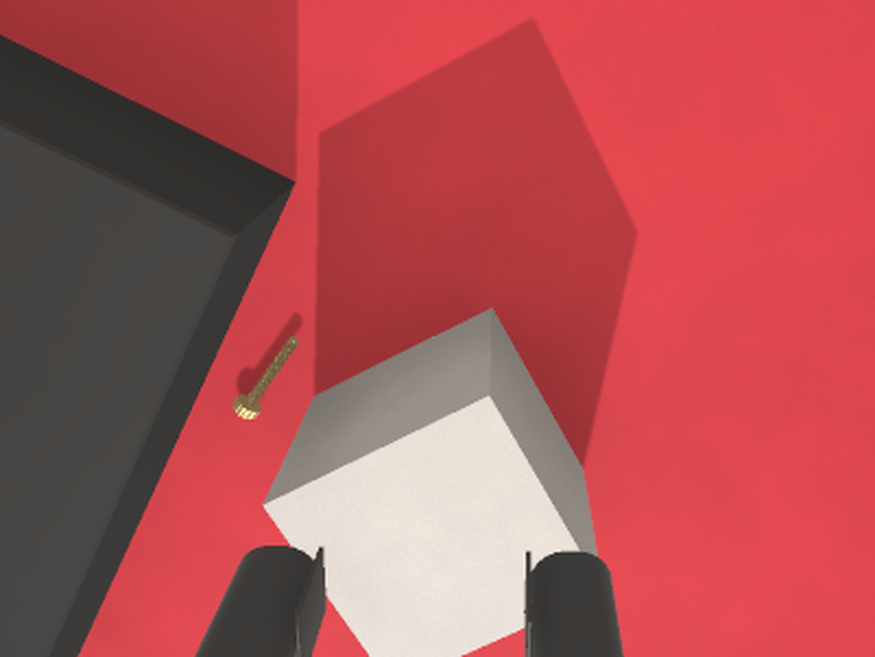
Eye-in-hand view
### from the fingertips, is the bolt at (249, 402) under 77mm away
No

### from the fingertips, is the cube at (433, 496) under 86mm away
Yes

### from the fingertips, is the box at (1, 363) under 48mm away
No

